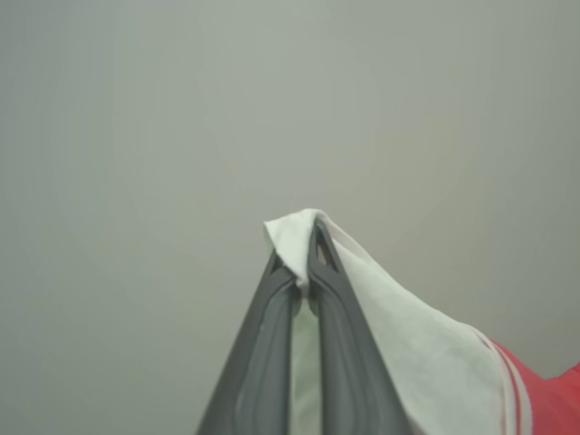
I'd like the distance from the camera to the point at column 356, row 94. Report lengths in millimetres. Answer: 441 mm
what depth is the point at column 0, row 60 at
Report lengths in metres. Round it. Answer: 0.37 m
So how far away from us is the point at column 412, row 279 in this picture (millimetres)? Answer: 457 mm
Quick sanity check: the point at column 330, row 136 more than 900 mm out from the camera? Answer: nope
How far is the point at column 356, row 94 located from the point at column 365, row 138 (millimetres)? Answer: 68 mm
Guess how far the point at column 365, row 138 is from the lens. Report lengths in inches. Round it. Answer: 17 in
